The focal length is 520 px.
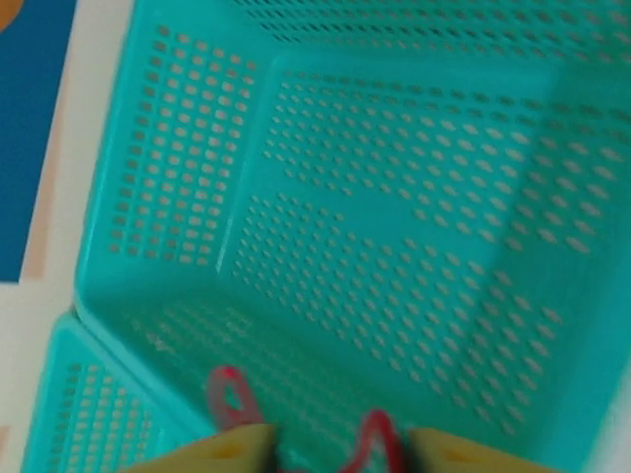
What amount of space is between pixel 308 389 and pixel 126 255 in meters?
0.181

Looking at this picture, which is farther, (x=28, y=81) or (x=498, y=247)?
(x=28, y=81)

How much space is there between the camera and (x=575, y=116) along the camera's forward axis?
0.252 m

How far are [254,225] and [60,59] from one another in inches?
7.13

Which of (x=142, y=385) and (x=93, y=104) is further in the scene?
(x=93, y=104)

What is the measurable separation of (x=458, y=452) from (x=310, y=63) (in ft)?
1.149

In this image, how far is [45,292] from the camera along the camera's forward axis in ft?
1.397

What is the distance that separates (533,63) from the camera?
0.864 ft

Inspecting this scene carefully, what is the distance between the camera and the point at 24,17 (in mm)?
364

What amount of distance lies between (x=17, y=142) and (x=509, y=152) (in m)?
0.334

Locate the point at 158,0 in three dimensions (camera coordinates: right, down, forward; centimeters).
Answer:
(-10.5, -15.9, 36.4)

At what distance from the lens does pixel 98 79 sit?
40.6cm

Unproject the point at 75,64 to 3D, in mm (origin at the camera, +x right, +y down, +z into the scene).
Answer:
(-175, -125, 393)

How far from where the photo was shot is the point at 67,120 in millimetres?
399

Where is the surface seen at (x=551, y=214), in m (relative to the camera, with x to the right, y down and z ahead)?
(0.117, -0.011, 0.255)

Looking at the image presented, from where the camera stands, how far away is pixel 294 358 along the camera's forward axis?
1.107 feet

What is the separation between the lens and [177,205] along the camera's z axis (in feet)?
1.330

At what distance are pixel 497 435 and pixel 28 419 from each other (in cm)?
39.2

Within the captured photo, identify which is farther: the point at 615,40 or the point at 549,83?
the point at 549,83

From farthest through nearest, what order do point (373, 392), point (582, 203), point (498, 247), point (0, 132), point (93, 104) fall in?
1. point (93, 104)
2. point (0, 132)
3. point (373, 392)
4. point (498, 247)
5. point (582, 203)

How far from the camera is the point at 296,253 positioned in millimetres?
377

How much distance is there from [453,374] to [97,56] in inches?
13.36

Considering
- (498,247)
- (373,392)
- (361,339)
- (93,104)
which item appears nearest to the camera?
(498,247)
